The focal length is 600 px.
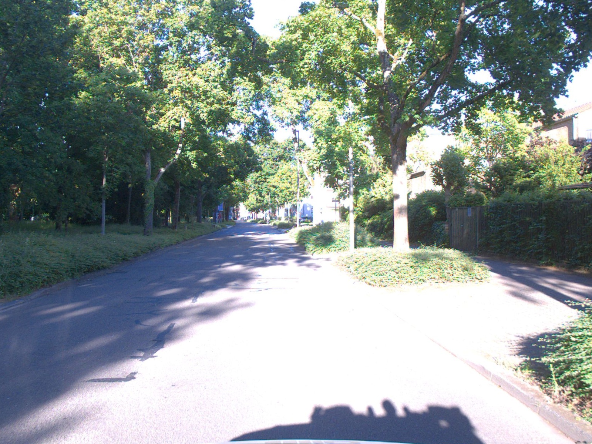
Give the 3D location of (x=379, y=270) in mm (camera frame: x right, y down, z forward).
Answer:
(1930, 1069, 13826)

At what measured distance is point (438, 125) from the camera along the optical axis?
48.7 feet

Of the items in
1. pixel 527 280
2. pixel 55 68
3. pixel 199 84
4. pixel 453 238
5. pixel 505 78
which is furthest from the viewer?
pixel 199 84

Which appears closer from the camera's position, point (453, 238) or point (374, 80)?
point (374, 80)

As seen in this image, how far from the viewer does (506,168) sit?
85.5ft

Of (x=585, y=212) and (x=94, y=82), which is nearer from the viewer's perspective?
(x=585, y=212)

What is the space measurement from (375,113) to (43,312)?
1141 centimetres

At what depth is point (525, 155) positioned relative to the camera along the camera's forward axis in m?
25.2

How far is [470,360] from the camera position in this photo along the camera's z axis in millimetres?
6668

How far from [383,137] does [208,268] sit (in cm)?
646

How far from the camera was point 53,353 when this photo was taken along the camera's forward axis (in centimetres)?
701

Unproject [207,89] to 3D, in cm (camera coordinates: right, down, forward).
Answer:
(-472, -670, 3150)

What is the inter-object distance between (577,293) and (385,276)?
12.7ft

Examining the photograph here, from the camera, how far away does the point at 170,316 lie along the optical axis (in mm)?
9676

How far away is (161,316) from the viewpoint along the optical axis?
9666mm

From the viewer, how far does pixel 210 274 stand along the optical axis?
53.4 feet

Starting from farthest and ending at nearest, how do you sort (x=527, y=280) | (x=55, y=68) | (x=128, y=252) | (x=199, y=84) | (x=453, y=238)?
(x=199, y=84) → (x=453, y=238) → (x=128, y=252) → (x=55, y=68) → (x=527, y=280)

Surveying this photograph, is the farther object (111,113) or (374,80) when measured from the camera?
(111,113)

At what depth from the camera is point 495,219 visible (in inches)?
795

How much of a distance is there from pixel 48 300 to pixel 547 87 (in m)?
11.2

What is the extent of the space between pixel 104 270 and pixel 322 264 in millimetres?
7276

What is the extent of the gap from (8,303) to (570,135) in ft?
88.7

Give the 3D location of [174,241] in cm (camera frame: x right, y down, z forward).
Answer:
(-687, 105, 3364)
